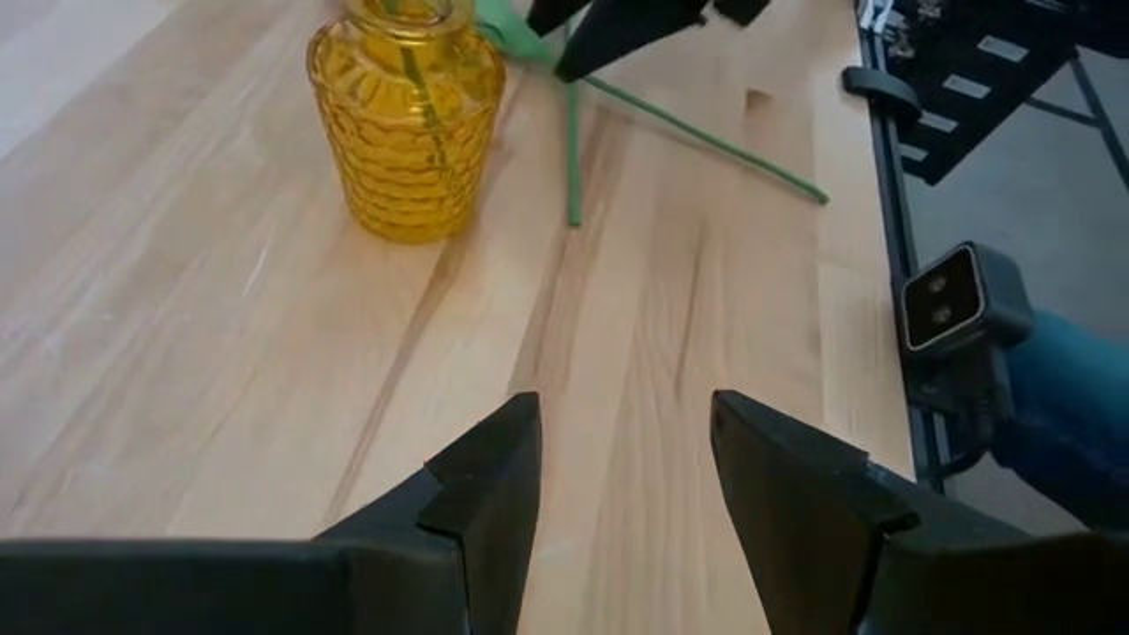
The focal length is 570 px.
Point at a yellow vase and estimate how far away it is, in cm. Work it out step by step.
Position in the image: (406, 67)
Edges: (323, 121), (493, 121)
Span in pixels = 493 - 323 = 170 px
Actual span ≈ 6.3 cm
Distance from the camera = focal length * actual span / span in pixels = 570 * 6.3 / 170 = 21.1 cm
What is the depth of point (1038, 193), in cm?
200.9
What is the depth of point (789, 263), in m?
0.307
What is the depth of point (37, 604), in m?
0.036
